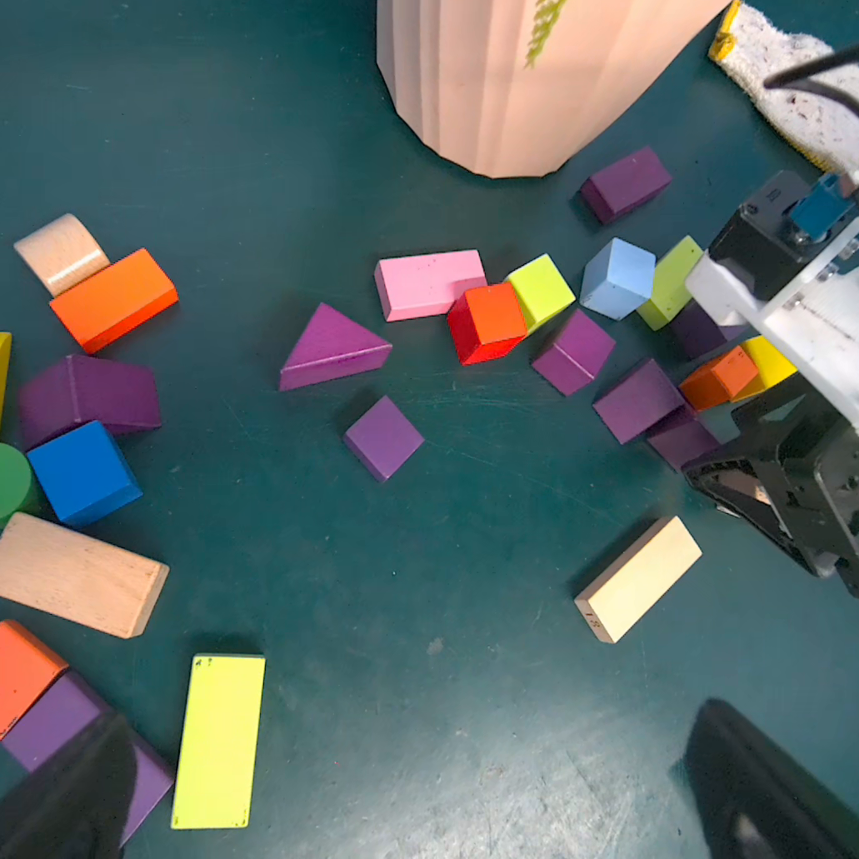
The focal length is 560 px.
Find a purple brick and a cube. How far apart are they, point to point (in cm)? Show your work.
Purple brick: at (59, 716), depth ~ 21.7 cm
Cube: at (384, 437), depth ~ 27.8 cm
Gap in the image plane ~ 15.6 cm
Depth gap = 27.8 - 21.7 = 6.1 cm
Distance = sqrt(gap in the image plane**2 + depth gap**2) = sqrt(15.6**2 + 6.1**2) = 16.8 cm
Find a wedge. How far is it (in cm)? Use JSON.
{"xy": [334, 347], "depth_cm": 26.9}
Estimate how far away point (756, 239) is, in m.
0.204
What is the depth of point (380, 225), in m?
0.325
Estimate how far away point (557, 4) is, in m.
0.166
